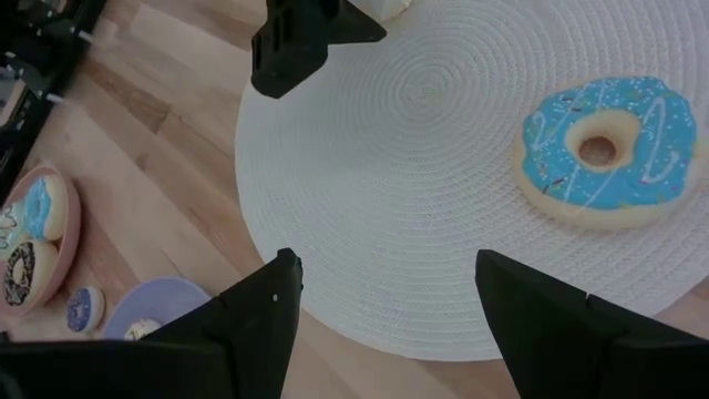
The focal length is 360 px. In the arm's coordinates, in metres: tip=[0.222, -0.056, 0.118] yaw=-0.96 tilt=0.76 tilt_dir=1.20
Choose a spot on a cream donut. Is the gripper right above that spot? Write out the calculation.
Cream donut: at (609, 162)
Where the gripper would land: (472, 277)
Error right in the image: about 0.076 m
Error up in the image: about 0.054 m
Image right, in the arm's axes = (cos(yaw), sin(yaw)) = (cos(-0.96), sin(-0.96)) = (0.574, -0.819)
Image up, in the arm's axes = (-sin(yaw), cos(yaw)) = (0.819, 0.574)
Move = error right * image right + error up * image up = 0.076 * (0.574, -0.819) + 0.054 * (0.819, 0.574) = (0.088, -0.031) m
New position = tip + move = (0.222, -0.056) + (0.088, -0.031) = (0.310, -0.087) m
Distance to move = sqrt(0.088^2 + (-0.031)^2) = 0.093 m
Lined up (within 0.02 m)? 0.093 >= 0.02, so no
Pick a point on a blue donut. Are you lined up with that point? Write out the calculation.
Blue donut: at (644, 183)
Where the gripper would land: (472, 277)
Error right in the image: about 0.086 m
Error up in the image: about 0.040 m
Image right, in the arm's axes = (cos(yaw), sin(yaw)) = (cos(-0.96), sin(-0.96)) = (0.574, -0.819)
Image up, in the arm's axes = (-sin(yaw), cos(yaw)) = (0.819, 0.574)
Move = error right * image right + error up * image up = 0.086 * (0.574, -0.819) + 0.040 * (0.819, 0.574) = (0.082, -0.047) m
New position = tip + move = (0.222, -0.056) + (0.082, -0.047) = (0.304, -0.103) m
Distance to move = sqrt(0.082^2 + (-0.047)^2) = 0.095 m
Lined up (within 0.02 m)? 0.095 >= 0.02, so no
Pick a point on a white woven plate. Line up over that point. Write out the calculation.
White woven plate: at (378, 188)
Where the gripper would land: (472, 277)
Error right in the image: about -0.062 m
Error up in the image: about 0.064 m
Image right, in the arm's axes = (cos(yaw), sin(yaw)) = (cos(-0.96), sin(-0.96)) = (0.574, -0.819)
Image up, in the arm's axes = (-sin(yaw), cos(yaw)) = (0.819, 0.574)
Move = error right * image right + error up * image up = -0.062 * (0.574, -0.819) + 0.064 * (0.819, 0.574) = (0.017, 0.088) m
New position = tip + move = (0.222, -0.056) + (0.017, 0.088) = (0.239, 0.032) m
Distance to move = sqrt(0.017^2 + 0.088^2) = 0.090 m
Lined up already (within 0.02 m)? 0.090 >= 0.02, so no
